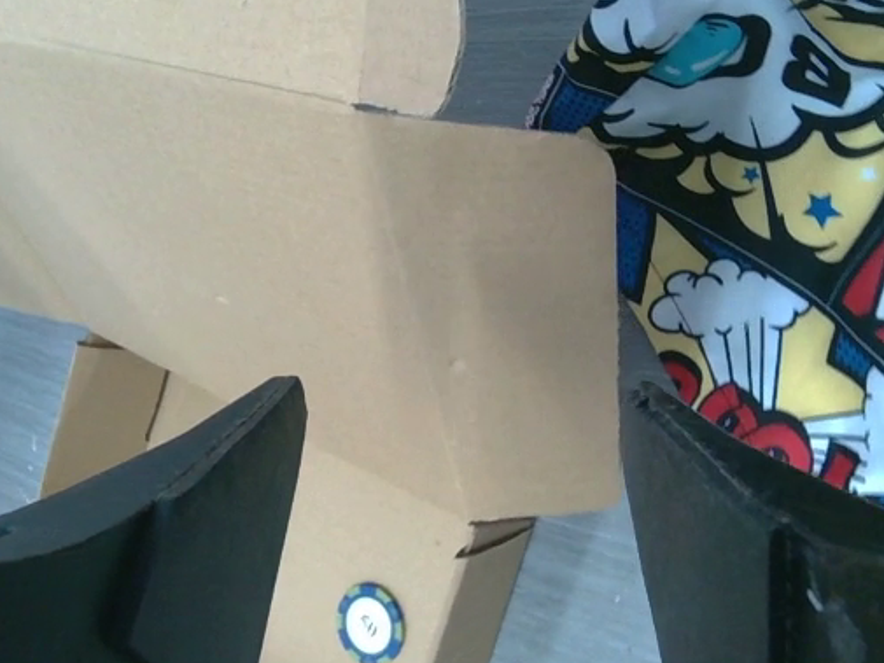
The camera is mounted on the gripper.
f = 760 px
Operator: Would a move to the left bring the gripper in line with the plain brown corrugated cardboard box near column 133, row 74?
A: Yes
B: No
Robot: A
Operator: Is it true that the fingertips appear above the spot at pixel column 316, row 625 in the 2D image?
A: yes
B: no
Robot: A
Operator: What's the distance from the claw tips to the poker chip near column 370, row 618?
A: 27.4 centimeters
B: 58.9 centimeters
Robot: A
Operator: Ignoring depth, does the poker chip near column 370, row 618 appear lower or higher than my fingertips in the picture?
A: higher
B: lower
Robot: B
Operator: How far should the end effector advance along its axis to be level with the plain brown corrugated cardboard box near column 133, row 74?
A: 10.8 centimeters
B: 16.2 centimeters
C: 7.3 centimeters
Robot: A
